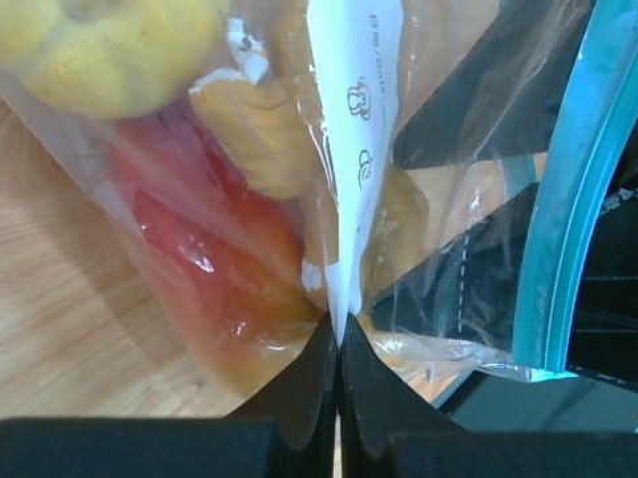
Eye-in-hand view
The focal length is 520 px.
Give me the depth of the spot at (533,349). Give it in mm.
118
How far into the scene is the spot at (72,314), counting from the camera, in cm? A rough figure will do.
17
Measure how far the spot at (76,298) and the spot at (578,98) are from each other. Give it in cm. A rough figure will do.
15
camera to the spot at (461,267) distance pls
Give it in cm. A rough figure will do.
13
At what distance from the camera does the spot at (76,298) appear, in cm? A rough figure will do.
17
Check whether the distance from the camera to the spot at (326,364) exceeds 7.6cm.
Yes.
